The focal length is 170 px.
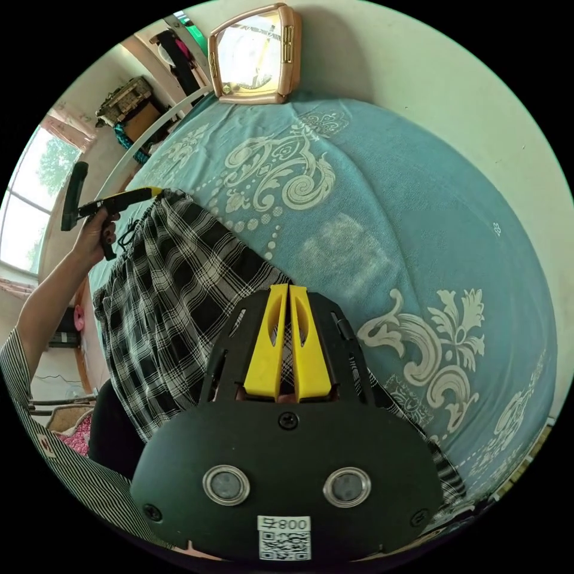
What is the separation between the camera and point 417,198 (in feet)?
0.389

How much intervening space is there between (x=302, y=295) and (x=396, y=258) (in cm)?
8.7

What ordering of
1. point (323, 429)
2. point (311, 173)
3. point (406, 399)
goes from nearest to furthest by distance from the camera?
point (323, 429) < point (406, 399) < point (311, 173)

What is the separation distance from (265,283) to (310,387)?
9.6 centimetres

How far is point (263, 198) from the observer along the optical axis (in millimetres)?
157

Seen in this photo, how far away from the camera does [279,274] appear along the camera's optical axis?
0.140 meters

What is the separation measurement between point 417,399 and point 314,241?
0.547 ft

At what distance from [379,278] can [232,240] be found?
137 millimetres

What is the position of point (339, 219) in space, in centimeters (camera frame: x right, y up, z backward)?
(4.7, 6.4, -13.5)

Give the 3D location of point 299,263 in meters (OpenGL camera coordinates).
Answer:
(0.012, 0.024, -0.139)

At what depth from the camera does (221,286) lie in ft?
0.487

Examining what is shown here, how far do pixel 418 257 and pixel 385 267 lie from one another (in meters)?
0.033

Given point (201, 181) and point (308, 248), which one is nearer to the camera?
point (308, 248)

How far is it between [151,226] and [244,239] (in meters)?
0.164

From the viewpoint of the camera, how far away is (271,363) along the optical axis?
0.222ft

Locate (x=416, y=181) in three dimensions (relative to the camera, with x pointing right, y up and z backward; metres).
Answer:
(0.137, 0.115, -0.119)

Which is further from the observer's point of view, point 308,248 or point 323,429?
point 308,248

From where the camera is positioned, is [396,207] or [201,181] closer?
[396,207]

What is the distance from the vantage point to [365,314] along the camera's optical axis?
0.121m

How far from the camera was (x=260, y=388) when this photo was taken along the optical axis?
0.059 m

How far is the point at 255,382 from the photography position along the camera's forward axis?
60 mm

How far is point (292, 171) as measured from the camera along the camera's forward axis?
0.505ft

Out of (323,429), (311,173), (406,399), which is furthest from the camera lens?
(311,173)
